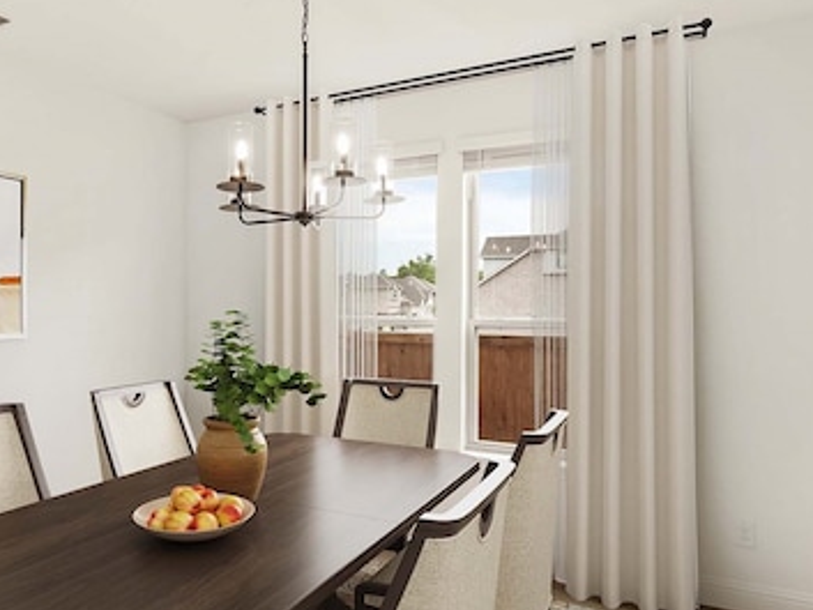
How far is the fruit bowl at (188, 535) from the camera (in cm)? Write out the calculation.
Edge pixels: (131, 519), (255, 513)
Physical size ≈ 30.7 cm
Size in pixels = sqrt((255 - 131)^2 + (519 - 513)^2) = 124 px
Focal length ≈ 690 px
Depth = focal length * physical size / size in pixels = 690 * 30.7 / 124 = 170.8 cm
